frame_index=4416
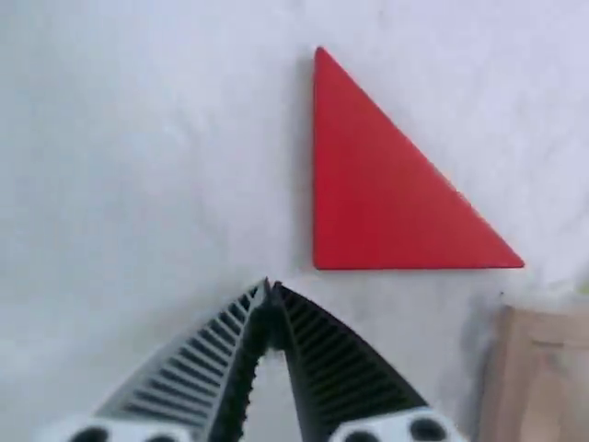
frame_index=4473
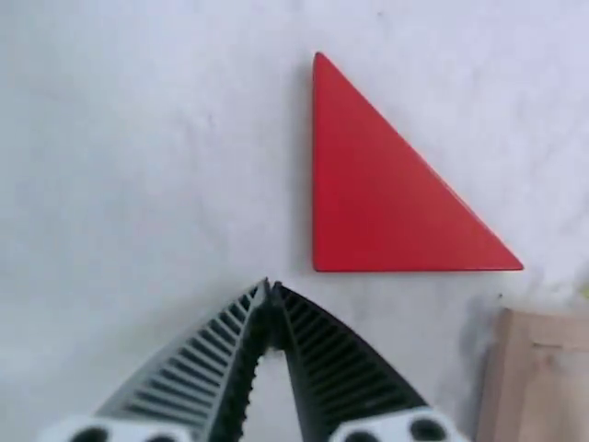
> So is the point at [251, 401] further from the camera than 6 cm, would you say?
Yes
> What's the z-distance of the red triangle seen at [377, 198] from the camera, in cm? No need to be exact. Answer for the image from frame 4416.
13 cm
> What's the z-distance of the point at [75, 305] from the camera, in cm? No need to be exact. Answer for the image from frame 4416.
13 cm
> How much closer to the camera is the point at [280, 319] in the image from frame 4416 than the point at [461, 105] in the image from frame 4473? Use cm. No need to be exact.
2 cm
